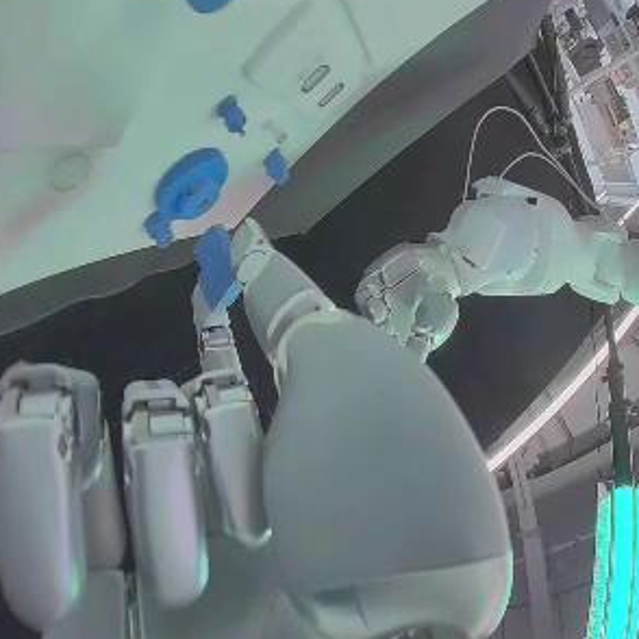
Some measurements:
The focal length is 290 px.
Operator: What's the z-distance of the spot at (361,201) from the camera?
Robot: Approx. 0.757m.
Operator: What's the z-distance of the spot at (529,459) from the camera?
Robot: Approx. 2.774m.
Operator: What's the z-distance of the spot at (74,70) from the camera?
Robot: Approx. 0.066m.
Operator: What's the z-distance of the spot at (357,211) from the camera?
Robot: Approx. 0.777m.
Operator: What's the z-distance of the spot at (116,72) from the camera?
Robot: Approx. 0.082m.
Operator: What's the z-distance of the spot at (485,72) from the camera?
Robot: Approx. 0.435m.
